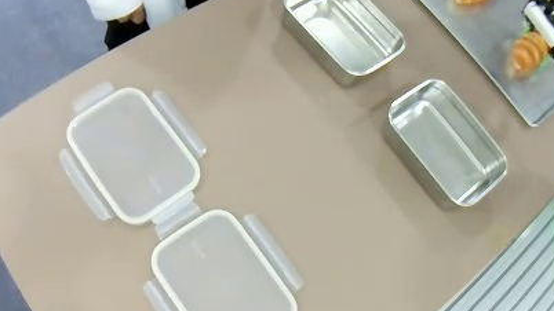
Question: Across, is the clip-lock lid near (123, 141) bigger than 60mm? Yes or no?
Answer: Yes

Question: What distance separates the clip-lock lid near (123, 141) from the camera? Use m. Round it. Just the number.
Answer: 0.67

